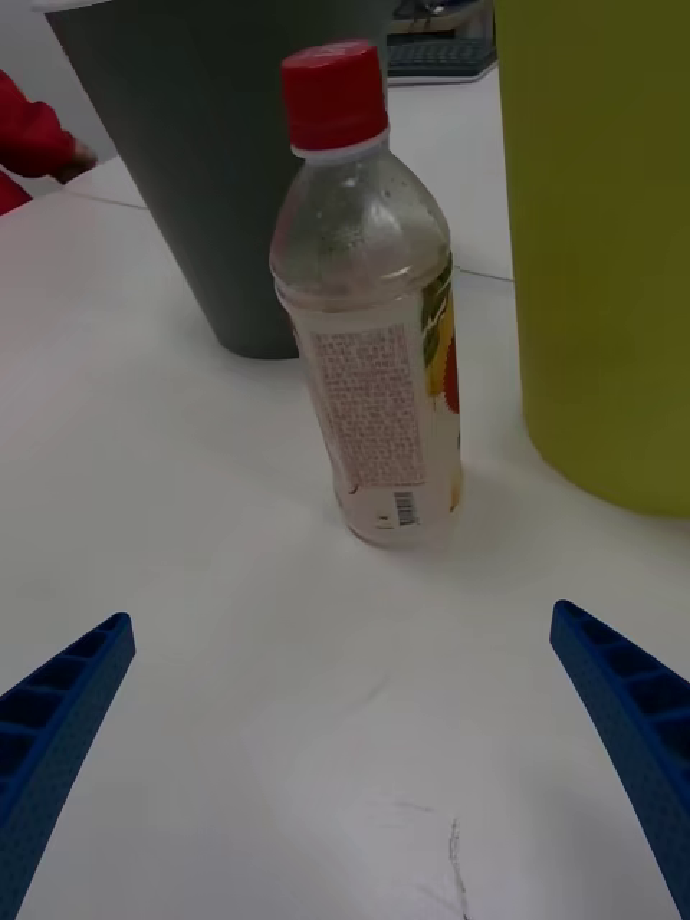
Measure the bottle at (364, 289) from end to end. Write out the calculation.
Real size ≈ 21.0 cm
Edges: (338, 43), (391, 545)
Size in pixels = √((391 - 338)² + (545 - 43)²) = 505 px
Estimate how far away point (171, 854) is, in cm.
20.9
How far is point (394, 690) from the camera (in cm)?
24.0
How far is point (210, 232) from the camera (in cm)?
35.2
